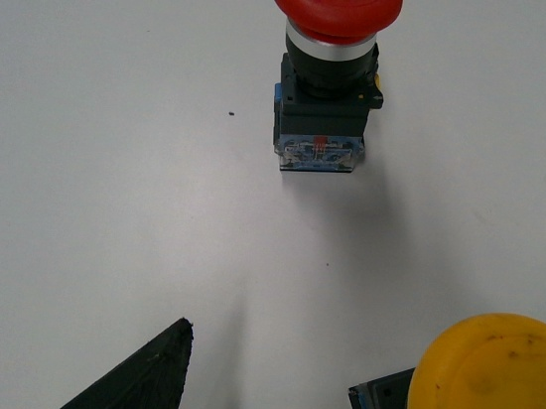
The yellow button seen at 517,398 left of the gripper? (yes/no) no
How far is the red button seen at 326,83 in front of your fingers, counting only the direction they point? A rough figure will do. 6 cm
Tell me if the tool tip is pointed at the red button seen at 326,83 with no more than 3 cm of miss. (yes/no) no
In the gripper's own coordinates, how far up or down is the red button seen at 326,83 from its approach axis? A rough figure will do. up by 5 cm
